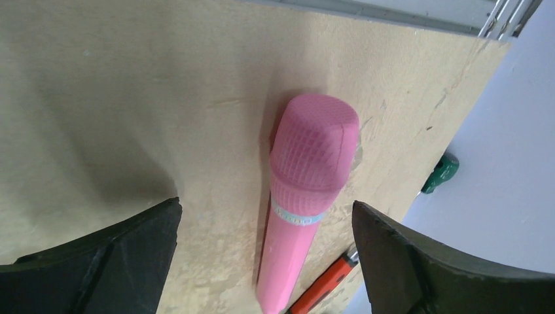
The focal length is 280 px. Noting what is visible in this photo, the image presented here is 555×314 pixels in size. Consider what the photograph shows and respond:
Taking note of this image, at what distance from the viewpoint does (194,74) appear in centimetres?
11.9

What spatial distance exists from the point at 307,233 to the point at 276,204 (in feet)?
0.096

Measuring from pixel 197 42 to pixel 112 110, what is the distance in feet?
0.141

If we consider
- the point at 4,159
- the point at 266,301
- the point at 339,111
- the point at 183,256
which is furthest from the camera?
the point at 266,301

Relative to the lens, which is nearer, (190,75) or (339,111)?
(190,75)

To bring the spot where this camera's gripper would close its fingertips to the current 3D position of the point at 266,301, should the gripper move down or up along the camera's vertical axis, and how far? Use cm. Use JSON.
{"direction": "down", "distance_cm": 10.2}

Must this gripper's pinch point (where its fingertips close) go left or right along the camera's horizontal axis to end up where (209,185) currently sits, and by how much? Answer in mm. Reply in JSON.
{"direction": "left", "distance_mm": 33}

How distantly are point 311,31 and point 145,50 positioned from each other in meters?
0.077

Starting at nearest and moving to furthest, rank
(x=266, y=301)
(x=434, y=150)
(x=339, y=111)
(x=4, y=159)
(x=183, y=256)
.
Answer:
(x=4, y=159), (x=339, y=111), (x=183, y=256), (x=266, y=301), (x=434, y=150)

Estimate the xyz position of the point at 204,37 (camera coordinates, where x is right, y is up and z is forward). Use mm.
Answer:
(-31, 49, 113)

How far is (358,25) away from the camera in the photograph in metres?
0.152

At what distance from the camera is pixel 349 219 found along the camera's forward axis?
11.76 inches

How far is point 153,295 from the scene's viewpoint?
0.114 meters

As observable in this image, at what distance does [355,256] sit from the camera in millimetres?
348

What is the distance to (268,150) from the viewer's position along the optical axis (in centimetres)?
17.0

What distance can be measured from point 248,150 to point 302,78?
50mm

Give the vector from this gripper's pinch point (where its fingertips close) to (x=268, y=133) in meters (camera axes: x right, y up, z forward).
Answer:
(0.000, 0.039, 0.014)

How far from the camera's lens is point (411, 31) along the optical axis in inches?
7.03

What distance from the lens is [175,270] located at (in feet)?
0.618

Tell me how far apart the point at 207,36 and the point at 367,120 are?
13.5 cm

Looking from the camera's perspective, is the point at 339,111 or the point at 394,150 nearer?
the point at 339,111

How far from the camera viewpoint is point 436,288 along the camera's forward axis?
6.9 cm

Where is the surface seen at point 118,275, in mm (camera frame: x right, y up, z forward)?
(-52, -37, 88)

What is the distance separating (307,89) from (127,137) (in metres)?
0.094

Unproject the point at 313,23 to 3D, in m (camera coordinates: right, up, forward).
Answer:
(0.015, 0.066, 0.136)

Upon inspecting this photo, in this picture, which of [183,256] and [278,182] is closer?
[278,182]

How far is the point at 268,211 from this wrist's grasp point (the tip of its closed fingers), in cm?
6.1
